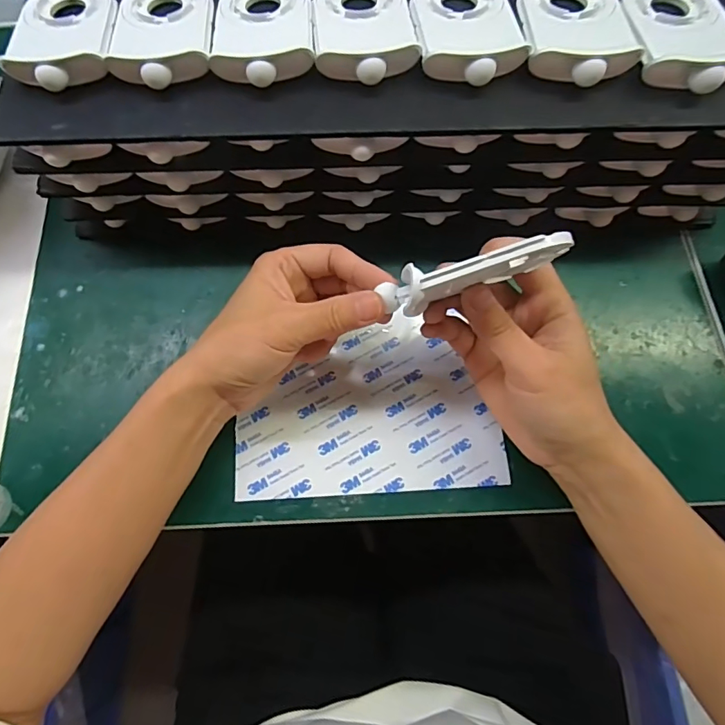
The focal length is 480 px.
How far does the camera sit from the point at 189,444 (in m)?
0.271

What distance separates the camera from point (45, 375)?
323 mm

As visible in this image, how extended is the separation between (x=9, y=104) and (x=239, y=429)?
0.242m

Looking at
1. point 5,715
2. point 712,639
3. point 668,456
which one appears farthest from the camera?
point 668,456

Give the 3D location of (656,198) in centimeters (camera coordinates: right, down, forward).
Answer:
(20.9, -11.9, 35.0)

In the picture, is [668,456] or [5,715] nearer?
[5,715]

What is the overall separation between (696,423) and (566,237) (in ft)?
0.627

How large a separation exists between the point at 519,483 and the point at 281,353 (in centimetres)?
17.5

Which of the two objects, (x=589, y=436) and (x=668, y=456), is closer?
(x=589, y=436)

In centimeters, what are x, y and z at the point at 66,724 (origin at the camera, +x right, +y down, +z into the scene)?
(-46.8, 56.5, 76.5)

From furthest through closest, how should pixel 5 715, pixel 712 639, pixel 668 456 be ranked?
pixel 668 456, pixel 712 639, pixel 5 715

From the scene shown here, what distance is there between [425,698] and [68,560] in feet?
0.933

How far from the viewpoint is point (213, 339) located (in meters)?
0.257

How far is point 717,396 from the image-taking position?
340mm

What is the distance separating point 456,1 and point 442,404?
251mm

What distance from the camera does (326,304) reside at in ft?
0.825

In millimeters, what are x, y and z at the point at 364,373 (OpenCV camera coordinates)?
(0, 7, 332)

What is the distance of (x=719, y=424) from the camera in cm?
33.5

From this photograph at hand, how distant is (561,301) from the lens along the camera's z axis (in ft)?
0.872

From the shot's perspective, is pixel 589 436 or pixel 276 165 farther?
pixel 276 165

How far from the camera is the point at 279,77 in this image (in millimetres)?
257

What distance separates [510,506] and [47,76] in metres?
0.373

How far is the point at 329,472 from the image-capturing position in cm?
31.5
